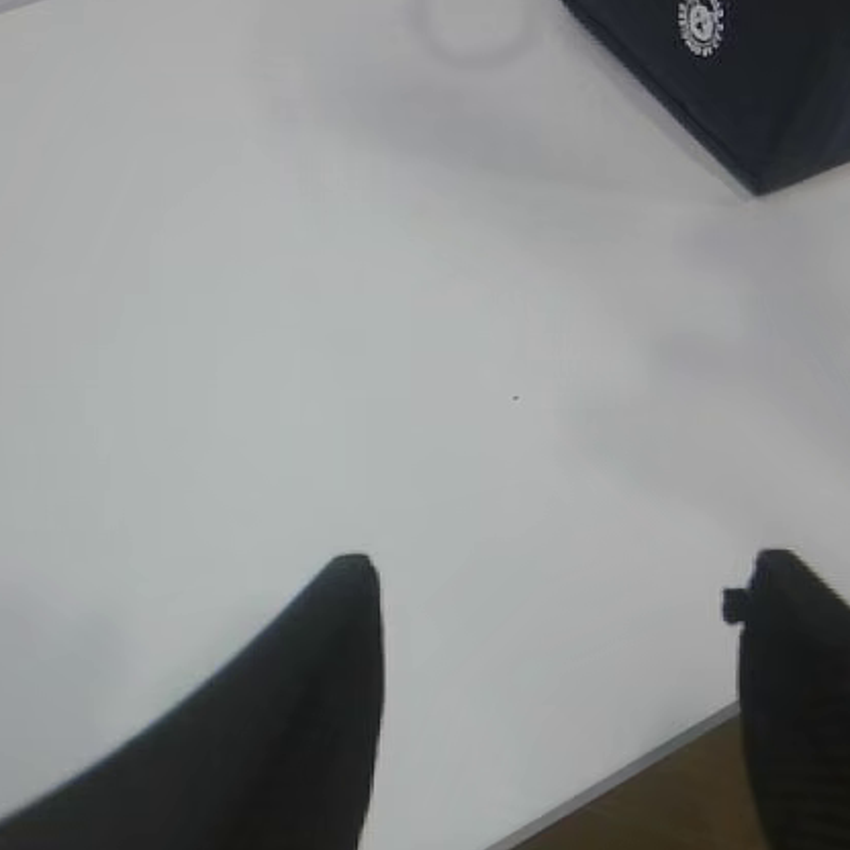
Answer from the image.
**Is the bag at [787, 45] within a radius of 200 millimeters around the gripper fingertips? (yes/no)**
no

